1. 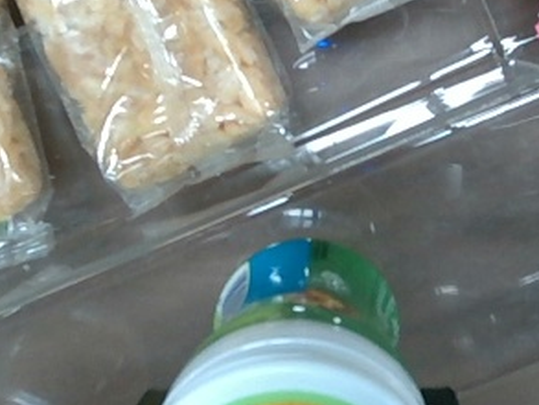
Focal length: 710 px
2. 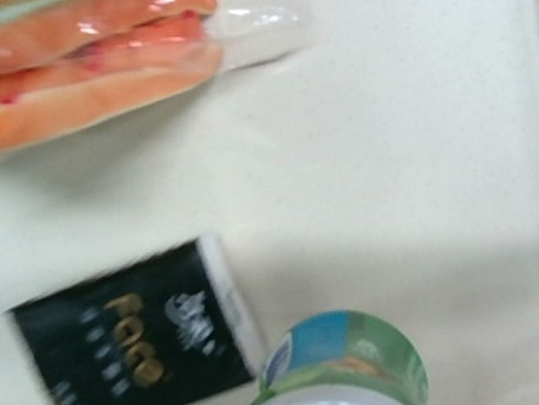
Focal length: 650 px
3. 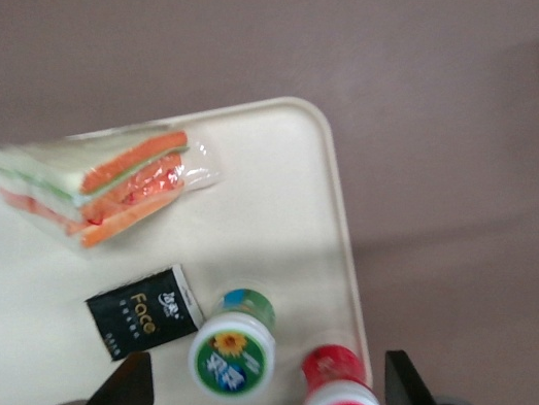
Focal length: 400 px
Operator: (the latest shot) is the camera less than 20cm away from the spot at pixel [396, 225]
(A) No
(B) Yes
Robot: (A) No
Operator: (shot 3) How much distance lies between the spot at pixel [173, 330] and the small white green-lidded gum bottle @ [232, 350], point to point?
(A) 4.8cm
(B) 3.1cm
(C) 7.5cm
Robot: (C) 7.5cm
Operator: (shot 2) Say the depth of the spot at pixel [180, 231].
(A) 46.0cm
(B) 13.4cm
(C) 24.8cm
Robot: (C) 24.8cm
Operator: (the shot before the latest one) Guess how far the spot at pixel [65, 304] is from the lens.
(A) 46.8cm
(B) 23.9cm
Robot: (B) 23.9cm
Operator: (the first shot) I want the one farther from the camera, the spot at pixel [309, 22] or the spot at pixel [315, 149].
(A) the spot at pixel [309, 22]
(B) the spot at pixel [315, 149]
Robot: (B) the spot at pixel [315, 149]
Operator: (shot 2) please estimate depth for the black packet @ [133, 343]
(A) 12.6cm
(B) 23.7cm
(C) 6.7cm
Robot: (B) 23.7cm
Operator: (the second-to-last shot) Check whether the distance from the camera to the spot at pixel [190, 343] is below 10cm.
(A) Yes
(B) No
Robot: (B) No
